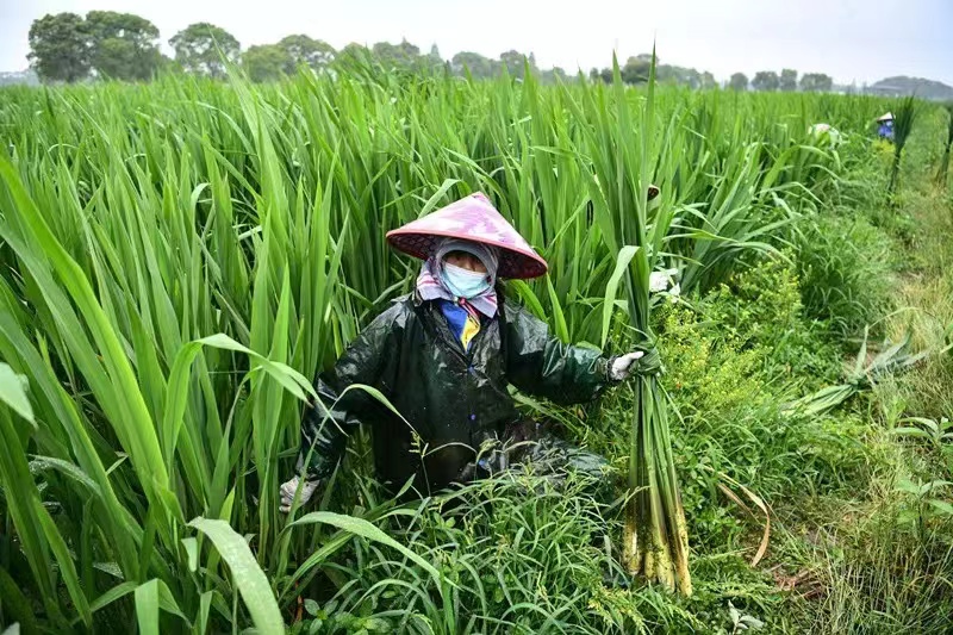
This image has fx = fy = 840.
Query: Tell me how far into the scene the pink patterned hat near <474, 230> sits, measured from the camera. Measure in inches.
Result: 82.4 inches
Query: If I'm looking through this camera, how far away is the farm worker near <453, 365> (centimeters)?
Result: 218.7 centimeters
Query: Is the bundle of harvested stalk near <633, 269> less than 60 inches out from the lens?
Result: no
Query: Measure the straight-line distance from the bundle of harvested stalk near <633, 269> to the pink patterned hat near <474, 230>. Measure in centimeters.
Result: 40.9 centimeters
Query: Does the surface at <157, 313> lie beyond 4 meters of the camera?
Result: no
